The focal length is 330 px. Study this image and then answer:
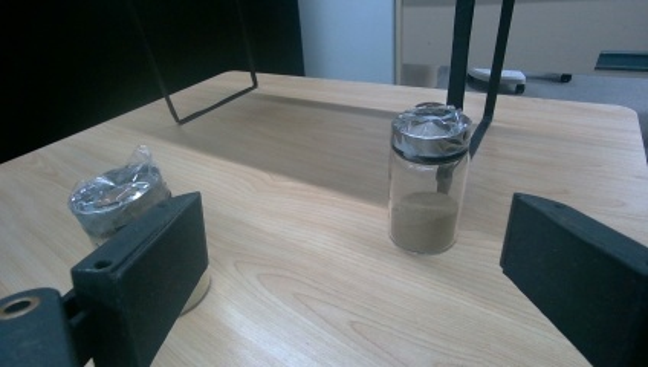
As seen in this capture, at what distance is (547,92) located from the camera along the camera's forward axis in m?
2.104

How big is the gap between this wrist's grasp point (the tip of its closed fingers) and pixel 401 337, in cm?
17.8

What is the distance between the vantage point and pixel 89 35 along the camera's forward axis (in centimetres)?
100.1

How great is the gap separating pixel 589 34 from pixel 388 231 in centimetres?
144.2

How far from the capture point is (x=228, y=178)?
476 mm

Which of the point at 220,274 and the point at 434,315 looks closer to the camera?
the point at 434,315

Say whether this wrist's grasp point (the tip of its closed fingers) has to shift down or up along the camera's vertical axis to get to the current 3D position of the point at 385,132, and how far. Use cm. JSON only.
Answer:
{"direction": "up", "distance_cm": 8.9}

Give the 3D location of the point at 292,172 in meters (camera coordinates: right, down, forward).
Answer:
(-0.043, -0.017, 0.465)

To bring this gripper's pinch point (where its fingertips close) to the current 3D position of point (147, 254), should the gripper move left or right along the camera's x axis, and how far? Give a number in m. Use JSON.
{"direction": "left", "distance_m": 0.045}

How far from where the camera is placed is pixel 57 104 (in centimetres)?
99.7

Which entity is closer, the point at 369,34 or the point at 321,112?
the point at 321,112

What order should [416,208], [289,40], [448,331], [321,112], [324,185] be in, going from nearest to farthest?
[448,331] < [416,208] < [324,185] < [321,112] < [289,40]

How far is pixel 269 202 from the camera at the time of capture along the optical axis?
1.352 ft

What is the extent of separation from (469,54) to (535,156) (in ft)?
4.357

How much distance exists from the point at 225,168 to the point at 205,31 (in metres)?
1.047

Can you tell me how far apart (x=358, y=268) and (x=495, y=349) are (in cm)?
12.2

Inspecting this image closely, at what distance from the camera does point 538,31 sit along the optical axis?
133.4 cm

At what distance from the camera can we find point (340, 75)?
2023mm

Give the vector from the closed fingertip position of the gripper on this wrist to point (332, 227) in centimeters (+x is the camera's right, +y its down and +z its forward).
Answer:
(0.0, 4.0, 24.6)

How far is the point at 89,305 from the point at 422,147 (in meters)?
0.226

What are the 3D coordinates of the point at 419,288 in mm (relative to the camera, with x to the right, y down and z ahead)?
(80, 87, 279)

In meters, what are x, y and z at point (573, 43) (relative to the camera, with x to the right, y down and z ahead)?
(0.975, -0.548, 1.288)

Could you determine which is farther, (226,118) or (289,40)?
(289,40)

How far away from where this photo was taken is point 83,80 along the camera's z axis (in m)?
1.020

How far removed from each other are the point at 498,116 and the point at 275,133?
36.4cm

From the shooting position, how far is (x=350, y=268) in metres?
0.306

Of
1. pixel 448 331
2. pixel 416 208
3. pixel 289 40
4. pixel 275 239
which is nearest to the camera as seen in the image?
pixel 448 331
